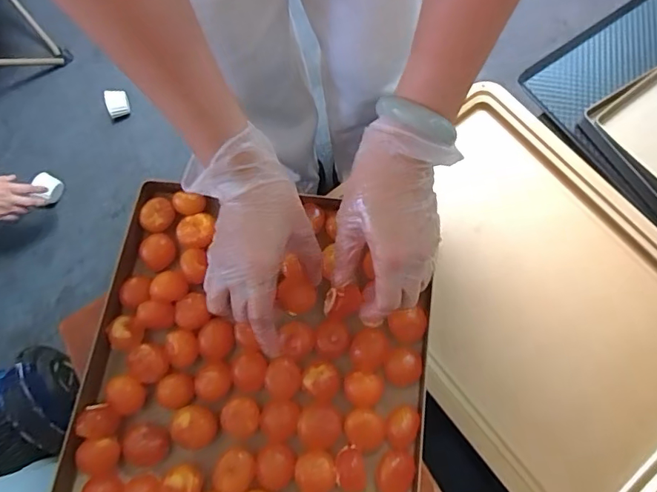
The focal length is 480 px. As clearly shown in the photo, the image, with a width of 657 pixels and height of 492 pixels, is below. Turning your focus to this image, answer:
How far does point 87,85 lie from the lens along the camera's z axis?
4.253 ft

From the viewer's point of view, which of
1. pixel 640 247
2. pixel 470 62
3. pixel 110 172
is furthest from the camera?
pixel 110 172

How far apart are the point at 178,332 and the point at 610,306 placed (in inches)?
19.30

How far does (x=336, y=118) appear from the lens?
810mm

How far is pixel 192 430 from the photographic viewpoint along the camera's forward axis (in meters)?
0.411

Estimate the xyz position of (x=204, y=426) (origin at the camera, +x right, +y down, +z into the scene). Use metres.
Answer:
(-0.098, 0.143, 0.415)

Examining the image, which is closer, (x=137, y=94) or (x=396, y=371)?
(x=396, y=371)

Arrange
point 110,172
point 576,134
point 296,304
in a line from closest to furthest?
point 296,304, point 576,134, point 110,172

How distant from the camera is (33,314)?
1.162 metres

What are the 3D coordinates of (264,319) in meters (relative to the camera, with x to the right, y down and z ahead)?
(-0.046, 0.052, 0.365)

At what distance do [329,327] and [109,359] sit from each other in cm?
19.8

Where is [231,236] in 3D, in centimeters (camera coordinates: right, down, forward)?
(-7.1, -0.9, 36.9)

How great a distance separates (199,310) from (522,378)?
0.381 m

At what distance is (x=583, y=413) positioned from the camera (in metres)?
0.550

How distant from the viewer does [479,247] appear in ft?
2.073

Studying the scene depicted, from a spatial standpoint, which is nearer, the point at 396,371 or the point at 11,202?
the point at 396,371

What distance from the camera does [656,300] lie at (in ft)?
1.848

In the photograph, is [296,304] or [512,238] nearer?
[296,304]

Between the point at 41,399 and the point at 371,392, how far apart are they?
0.730m

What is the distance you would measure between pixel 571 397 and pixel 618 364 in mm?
70

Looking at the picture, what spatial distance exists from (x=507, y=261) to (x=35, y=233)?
1.134m

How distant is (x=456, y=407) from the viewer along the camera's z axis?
0.549 meters

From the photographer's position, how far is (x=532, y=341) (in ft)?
1.936
